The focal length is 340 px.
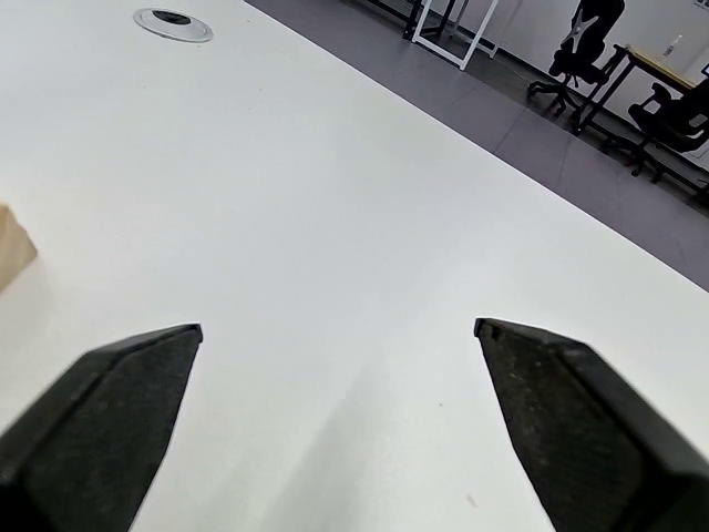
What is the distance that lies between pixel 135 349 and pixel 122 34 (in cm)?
33.3

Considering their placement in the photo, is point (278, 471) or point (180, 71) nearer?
point (278, 471)

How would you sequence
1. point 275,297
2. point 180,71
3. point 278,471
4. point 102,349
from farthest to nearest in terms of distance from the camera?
point 180,71
point 275,297
point 278,471
point 102,349

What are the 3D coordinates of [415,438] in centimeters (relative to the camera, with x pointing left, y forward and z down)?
(-2.7, 13.9, 6.0)

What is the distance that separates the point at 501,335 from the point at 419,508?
78 mm

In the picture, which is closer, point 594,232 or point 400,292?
point 400,292

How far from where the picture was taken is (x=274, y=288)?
0.167 m

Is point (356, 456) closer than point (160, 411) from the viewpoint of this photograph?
No

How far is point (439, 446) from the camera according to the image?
0.140 m

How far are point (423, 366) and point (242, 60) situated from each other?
315 mm

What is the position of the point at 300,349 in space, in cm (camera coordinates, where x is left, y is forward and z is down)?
(2.2, 15.0, 2.5)

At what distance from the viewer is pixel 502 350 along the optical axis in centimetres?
8.7

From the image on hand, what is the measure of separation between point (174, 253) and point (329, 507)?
0.424 feet

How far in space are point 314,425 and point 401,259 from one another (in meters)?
0.115

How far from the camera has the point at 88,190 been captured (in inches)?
6.76

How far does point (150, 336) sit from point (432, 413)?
0.379 ft

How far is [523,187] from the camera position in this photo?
317mm

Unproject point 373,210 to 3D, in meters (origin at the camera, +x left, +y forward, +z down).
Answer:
(-0.016, 0.230, -0.057)

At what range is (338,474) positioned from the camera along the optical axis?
0.399 feet

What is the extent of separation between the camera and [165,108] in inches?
9.10

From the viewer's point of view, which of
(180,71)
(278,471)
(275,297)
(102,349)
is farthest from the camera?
(180,71)

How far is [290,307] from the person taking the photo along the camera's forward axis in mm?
163

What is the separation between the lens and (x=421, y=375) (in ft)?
0.521
